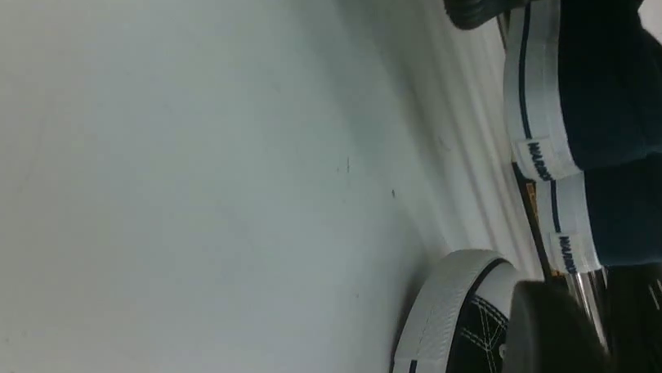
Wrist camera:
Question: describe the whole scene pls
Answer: A plain pale surface with a few small dark marks fills most of the view. Dark canvas sneakers with white rubber edges are along the right side, with one white toe cap showing near the bottom. Dark blurry parts, possibly of the gripper, show at the top and bottom right.

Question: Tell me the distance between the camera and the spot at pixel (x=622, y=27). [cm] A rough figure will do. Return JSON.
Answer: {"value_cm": 35}

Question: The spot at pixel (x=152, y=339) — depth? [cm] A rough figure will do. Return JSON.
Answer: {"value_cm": 22}

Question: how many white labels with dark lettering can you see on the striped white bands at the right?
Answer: Two labels

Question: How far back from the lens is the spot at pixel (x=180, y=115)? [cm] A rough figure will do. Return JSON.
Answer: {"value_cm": 24}

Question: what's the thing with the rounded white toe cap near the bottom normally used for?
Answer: It's a shoe, worn on the foot for walking and protection.

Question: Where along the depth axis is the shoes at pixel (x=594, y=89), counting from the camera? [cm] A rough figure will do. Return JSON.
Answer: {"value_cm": 35}

